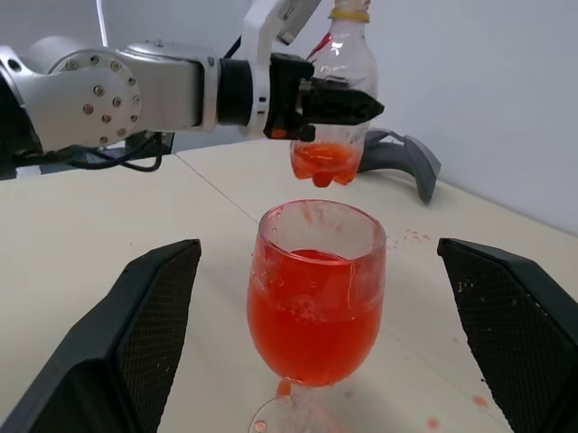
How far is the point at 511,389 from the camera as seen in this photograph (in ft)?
0.236

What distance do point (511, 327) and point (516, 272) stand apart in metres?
0.011

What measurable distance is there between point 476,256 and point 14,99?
0.219 m

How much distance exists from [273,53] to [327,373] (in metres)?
0.211

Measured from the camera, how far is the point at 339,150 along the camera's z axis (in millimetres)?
293

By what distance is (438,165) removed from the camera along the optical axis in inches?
22.50

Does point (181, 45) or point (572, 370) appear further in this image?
point (181, 45)

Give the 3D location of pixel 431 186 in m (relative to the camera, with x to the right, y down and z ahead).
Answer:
(0.239, -0.047, 0.573)

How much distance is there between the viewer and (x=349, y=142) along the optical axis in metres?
0.293

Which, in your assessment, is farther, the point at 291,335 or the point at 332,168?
the point at 332,168

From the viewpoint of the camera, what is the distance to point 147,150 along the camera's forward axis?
26.2 cm

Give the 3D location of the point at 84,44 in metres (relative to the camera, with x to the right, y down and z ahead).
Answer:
(-0.111, -0.095, 0.195)

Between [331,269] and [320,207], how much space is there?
57 mm

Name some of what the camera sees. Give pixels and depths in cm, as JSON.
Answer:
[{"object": "drink", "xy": [315, 329], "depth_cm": 15.3}]

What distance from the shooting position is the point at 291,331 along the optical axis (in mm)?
157

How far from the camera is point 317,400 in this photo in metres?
0.271

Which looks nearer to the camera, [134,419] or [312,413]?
[134,419]

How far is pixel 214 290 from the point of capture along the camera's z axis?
0.365 meters
